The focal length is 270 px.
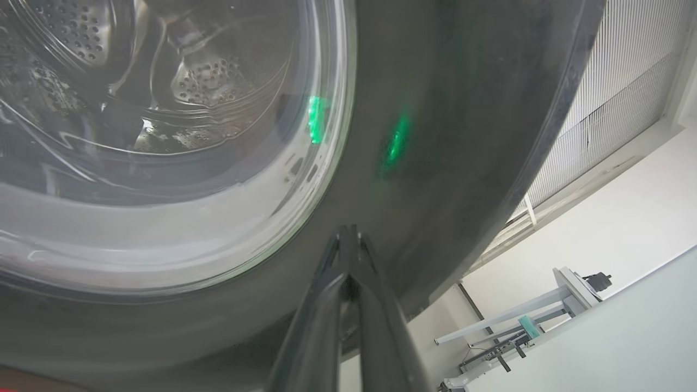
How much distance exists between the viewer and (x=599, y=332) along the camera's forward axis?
104.1cm

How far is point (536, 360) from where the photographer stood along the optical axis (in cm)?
115.1

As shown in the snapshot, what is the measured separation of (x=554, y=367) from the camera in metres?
1.10

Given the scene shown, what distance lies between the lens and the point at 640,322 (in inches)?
37.95

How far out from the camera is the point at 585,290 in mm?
1209

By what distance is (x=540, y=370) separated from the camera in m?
1.12
